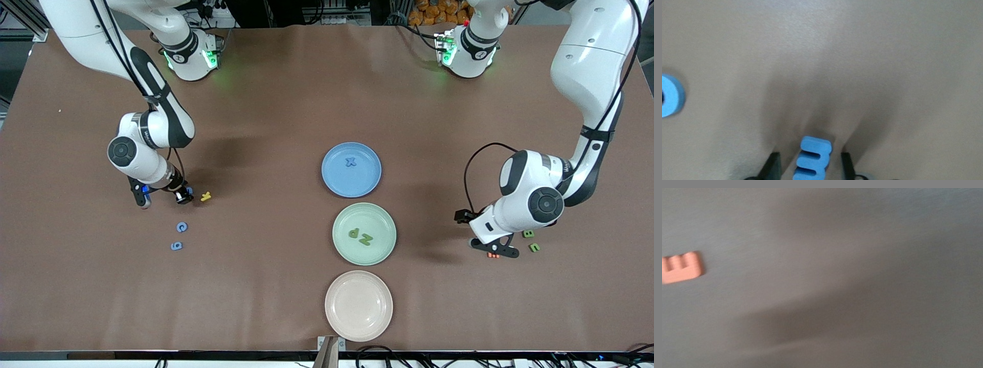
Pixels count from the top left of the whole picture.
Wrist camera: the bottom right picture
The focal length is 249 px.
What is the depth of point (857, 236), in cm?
19.3
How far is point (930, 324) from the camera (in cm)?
21.2
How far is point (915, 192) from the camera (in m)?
0.186
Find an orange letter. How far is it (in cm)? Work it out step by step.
Pixel: (679, 267)
Opposite edges: (676, 255), (681, 280)
Span in the image = √((681 − 676)² + (280 − 255)²) = 25 px
Real span ≈ 2.0 cm
Distance from the camera = focal length × real span ÷ span in the image = 249 × 2.0 ÷ 25 = 19.9 cm
